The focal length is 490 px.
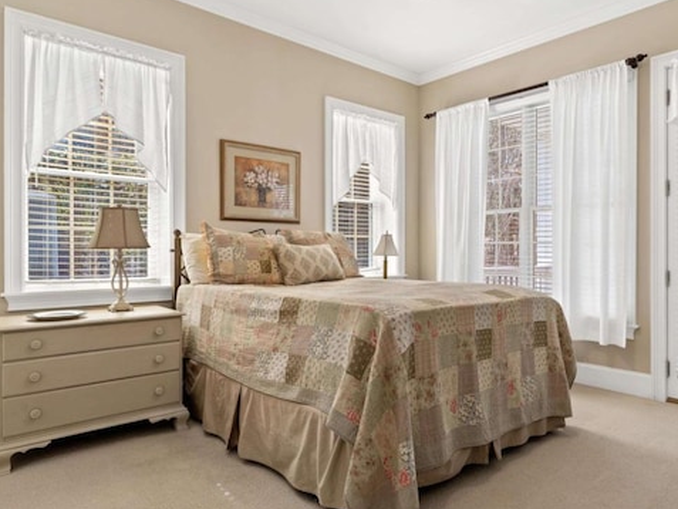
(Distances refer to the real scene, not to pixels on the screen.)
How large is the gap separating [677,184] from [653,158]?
0.83 ft

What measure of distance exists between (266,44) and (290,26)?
27 cm

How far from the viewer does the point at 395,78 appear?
16.6ft

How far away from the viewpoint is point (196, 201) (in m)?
3.74

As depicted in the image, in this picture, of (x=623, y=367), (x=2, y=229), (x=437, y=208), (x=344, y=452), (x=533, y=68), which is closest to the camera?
(x=344, y=452)

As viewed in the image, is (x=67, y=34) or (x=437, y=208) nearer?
(x=67, y=34)

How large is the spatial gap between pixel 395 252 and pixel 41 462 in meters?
3.00

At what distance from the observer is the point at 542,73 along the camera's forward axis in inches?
162

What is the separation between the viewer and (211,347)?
2954mm

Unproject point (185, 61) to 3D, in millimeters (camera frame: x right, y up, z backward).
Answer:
(-1087, 1379, -3657)

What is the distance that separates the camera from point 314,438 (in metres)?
2.06

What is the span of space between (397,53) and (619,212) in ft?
8.18

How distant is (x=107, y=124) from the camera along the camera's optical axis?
340cm

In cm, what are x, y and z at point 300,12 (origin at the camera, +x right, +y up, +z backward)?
(-29, 189, -390)

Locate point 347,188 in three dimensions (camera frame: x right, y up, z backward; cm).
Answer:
(9, 62, -464)

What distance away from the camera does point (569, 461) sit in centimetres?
236

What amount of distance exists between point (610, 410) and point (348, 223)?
274cm

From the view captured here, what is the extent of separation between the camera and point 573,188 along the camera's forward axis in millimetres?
3775

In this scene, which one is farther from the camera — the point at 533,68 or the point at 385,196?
the point at 385,196

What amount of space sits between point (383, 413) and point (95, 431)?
2003 mm

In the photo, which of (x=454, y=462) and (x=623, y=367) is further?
(x=623, y=367)

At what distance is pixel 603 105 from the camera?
360cm

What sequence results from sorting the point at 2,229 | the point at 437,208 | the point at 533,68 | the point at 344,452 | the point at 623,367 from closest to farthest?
the point at 344,452, the point at 2,229, the point at 623,367, the point at 533,68, the point at 437,208
